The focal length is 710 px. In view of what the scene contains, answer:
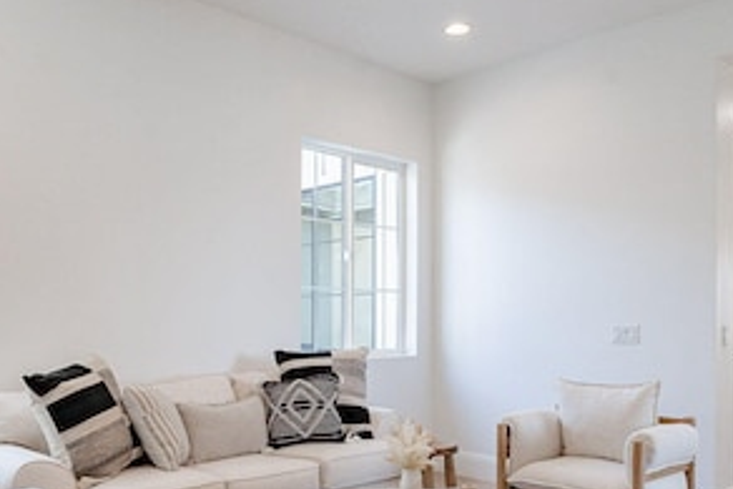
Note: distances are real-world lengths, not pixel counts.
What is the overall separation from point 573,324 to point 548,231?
0.67 m

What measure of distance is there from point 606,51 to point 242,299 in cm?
287

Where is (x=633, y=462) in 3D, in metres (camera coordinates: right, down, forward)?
(1.19, 1.00, 3.24)

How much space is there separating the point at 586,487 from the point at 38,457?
2.45 m

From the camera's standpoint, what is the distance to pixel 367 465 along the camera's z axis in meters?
3.58

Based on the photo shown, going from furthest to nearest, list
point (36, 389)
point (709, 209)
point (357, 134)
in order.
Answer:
point (357, 134) > point (709, 209) > point (36, 389)

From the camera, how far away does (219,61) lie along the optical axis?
437 cm

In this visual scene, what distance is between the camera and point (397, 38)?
4.94m

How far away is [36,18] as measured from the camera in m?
3.53

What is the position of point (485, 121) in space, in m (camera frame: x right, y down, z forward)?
(0.87, -0.90, 5.57)

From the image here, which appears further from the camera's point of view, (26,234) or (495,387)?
(495,387)

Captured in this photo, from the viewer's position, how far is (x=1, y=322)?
3.24 m

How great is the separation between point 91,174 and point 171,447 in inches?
59.7

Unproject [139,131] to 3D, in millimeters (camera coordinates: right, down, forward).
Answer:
(-1275, -615, 3919)

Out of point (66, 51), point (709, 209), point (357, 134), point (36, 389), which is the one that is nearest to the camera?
point (36, 389)

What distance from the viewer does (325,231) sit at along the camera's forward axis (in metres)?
5.16

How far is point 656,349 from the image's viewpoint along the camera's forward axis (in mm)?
4562

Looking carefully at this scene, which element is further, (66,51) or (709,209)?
(709,209)

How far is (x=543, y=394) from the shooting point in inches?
199

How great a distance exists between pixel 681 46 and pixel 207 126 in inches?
115

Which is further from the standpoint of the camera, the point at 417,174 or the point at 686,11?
the point at 417,174

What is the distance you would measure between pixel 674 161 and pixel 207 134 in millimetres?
2850

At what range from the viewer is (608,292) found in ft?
15.8
